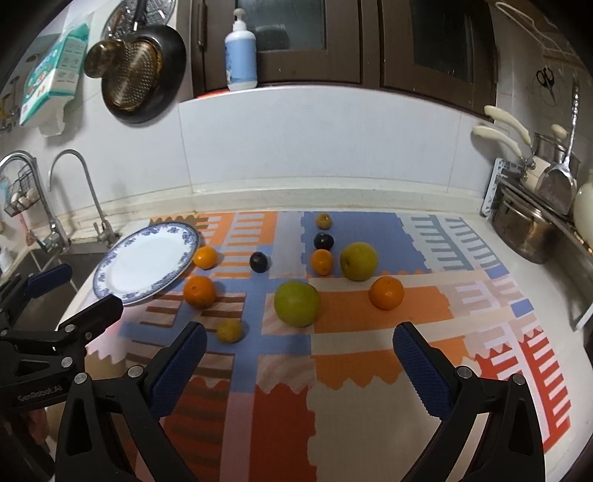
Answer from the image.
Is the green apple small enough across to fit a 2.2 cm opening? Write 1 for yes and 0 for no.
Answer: 0
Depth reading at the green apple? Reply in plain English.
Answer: The image puts the green apple at a depth of 21.8 cm.
